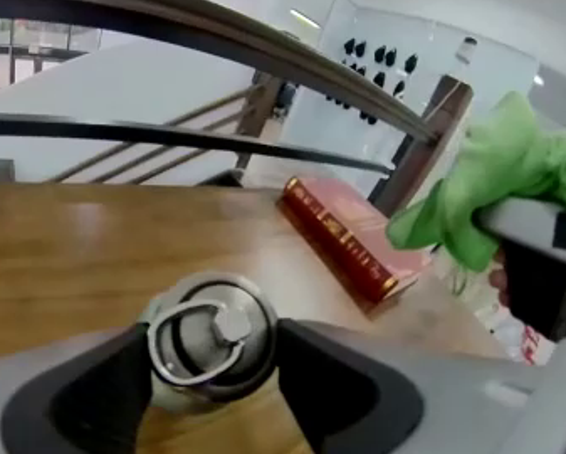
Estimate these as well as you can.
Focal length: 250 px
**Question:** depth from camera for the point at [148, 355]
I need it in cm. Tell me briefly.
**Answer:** Estimated at 9.1 cm.

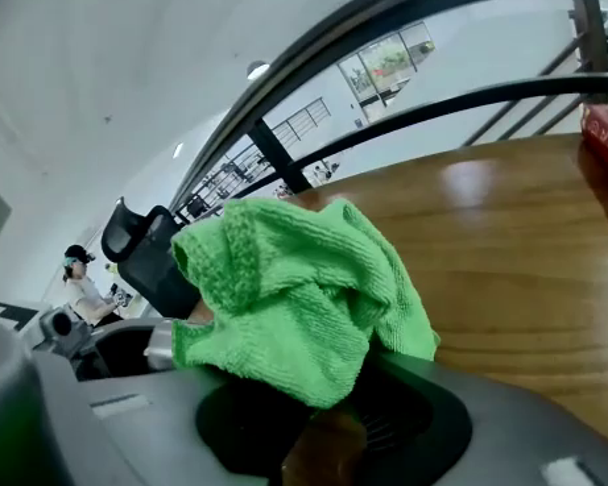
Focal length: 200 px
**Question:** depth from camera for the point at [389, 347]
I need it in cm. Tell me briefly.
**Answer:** Estimated at 7.8 cm.

